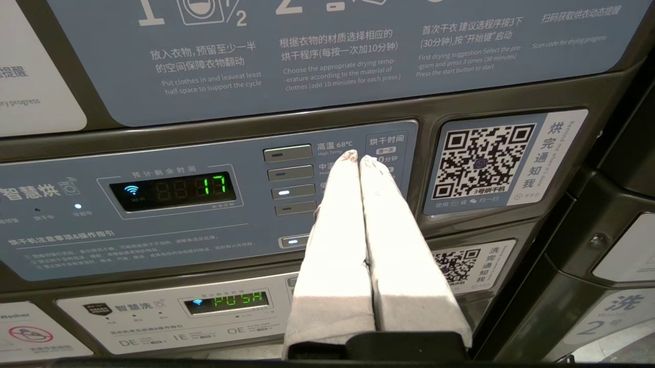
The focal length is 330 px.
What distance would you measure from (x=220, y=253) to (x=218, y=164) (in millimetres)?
101

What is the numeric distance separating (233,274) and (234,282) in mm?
14

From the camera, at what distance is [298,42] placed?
0.19m

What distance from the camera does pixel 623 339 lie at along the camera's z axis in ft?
1.82

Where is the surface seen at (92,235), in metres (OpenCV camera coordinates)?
(-0.188, 0.039, 0.263)

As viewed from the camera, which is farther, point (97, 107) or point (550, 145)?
point (550, 145)

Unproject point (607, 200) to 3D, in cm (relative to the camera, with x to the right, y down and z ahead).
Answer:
(31.5, 1.5, 37.4)

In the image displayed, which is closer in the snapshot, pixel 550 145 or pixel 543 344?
pixel 550 145

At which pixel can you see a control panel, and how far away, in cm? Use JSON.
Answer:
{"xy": [204, 199], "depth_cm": 25.4}

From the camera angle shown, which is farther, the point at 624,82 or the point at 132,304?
the point at 132,304

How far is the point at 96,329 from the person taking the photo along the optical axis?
14.08 inches

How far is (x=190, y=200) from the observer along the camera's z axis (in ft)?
0.83

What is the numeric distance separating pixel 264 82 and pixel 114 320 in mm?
313

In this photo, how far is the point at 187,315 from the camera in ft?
1.18

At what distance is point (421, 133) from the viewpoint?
0.24 m

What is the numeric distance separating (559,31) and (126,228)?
1.107 ft

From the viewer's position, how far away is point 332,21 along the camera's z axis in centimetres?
18.2

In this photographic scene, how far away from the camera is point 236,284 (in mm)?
333
